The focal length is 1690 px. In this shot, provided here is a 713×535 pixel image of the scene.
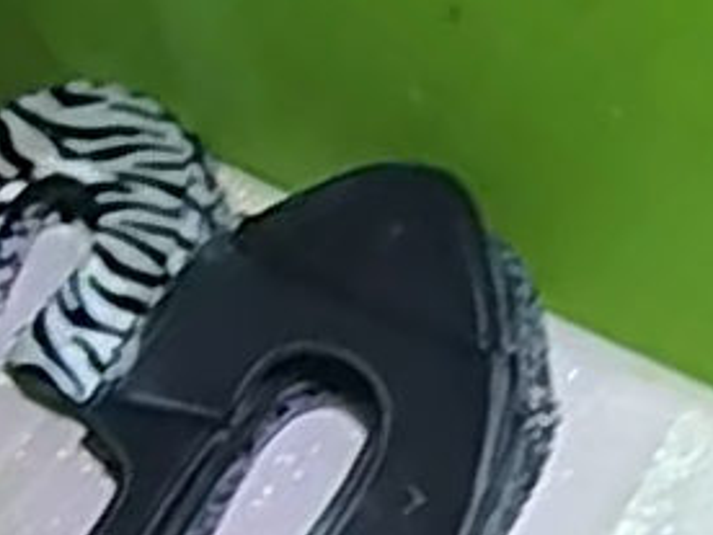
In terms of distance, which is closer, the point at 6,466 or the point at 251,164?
the point at 6,466

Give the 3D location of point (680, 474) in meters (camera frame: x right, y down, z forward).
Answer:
(0.160, 0.102, 0.832)

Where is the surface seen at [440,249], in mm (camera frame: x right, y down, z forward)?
(40, -9, 814)

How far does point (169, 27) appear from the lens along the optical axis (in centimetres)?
96.6

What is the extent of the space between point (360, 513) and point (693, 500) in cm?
16.6

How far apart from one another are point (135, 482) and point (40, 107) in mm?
223

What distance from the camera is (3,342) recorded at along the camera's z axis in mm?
880

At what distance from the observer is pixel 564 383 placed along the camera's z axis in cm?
86.7

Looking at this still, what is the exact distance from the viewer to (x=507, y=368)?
31.06 inches

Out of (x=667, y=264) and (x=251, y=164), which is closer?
(x=667, y=264)

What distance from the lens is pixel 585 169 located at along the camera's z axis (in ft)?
2.733

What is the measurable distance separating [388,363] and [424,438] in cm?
4.3

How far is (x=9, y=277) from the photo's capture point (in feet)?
2.931

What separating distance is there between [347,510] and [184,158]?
22.6 cm

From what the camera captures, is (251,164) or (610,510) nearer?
(610,510)

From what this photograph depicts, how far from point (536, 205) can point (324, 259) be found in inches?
4.65

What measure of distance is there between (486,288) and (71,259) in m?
0.226

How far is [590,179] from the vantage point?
2.739ft

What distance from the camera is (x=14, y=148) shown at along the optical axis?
0.890m

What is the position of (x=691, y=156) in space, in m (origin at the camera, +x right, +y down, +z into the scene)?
(0.153, -0.051, 0.780)

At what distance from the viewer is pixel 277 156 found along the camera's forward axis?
0.965m
